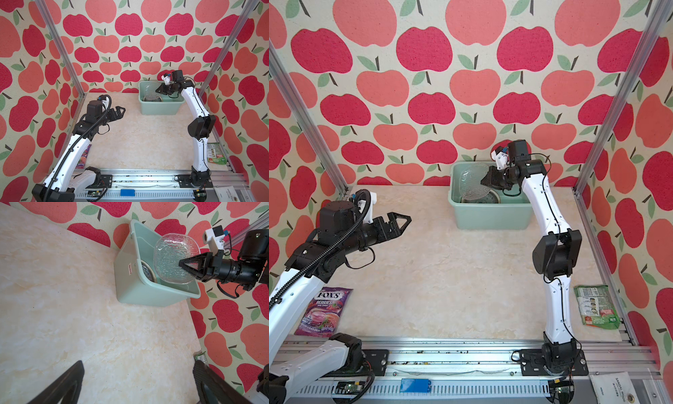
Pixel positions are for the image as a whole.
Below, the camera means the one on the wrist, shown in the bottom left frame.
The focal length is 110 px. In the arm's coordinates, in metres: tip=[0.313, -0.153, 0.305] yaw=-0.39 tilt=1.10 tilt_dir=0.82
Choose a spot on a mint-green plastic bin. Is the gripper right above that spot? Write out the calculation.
Mint-green plastic bin: at (146, 296)
Spot straight below the gripper: (76, 369)
Gap right in the picture ≈ 0.174 m
Gap up in the picture ≈ 0.224 m
Picture right, in the arm's axes = (cos(yaw), sin(yaw)) = (cos(-0.39), sin(-0.39)) = (0.925, -0.380)
Picture up, in the arm's axes = (-sin(yaw), cos(yaw)) = (0.380, 0.925)
Move = gap right × picture right + gap up × picture up = 0.174 × (0.925, -0.380) + 0.224 × (0.380, 0.925) = (0.246, 0.141) m
Target = tip + move = (0.313, -0.153) + (0.246, 0.141) = (0.559, -0.012) m
Distance to move = √(0.246² + 0.141²) = 0.284 m
Lined up (within 0.02 m)? 0.284 ≥ 0.02, so no
